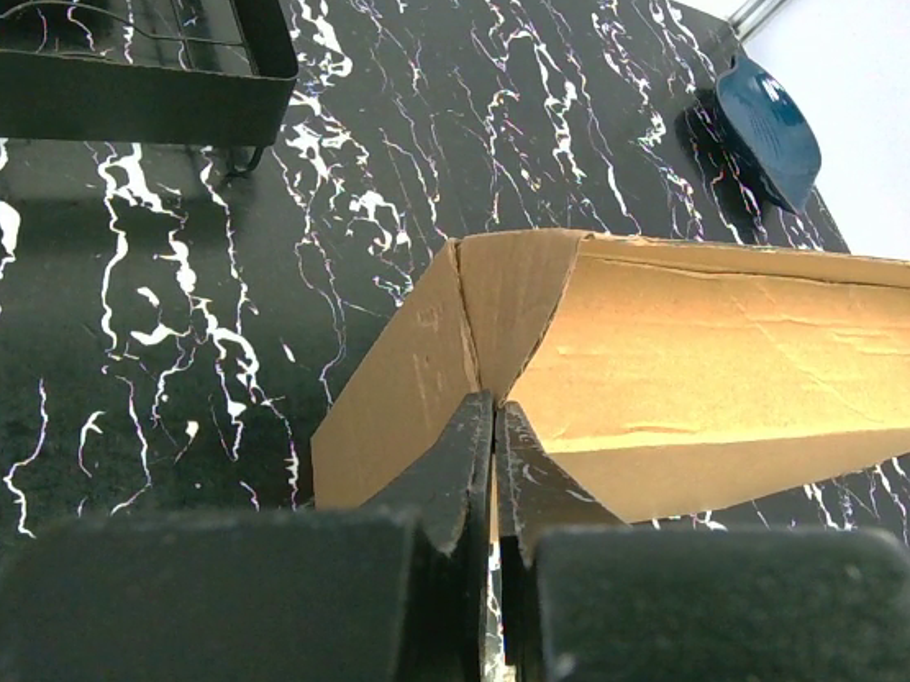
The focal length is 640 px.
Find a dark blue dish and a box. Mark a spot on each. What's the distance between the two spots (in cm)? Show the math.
Dark blue dish: at (768, 131), depth ≈ 69.7 cm
Box: at (691, 376), depth ≈ 19.4 cm
Gap across the image ≈ 33.0 cm
Depth gap = 69.7 - 19.4 = 50.3 cm
Straight-line distance = √(gap across the image² + depth gap²) = √(33.0² + 50.3²) = 60.2 cm
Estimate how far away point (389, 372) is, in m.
0.202
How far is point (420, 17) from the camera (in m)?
0.493
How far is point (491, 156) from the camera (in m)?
0.468
